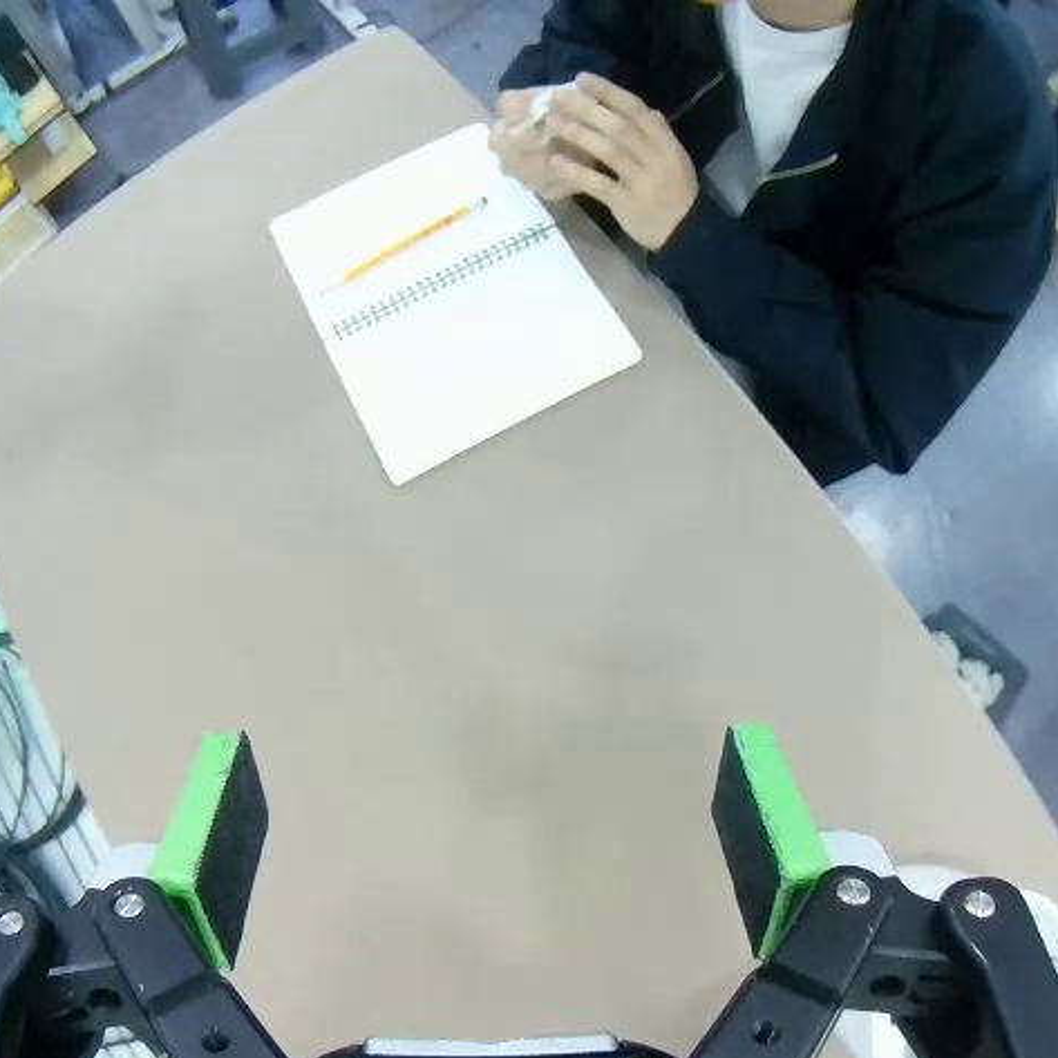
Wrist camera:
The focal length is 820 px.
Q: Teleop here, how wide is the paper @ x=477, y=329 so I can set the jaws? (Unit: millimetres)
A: 209 millimeters wide.
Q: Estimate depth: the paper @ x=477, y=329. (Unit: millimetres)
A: It's about 613 millimeters away.
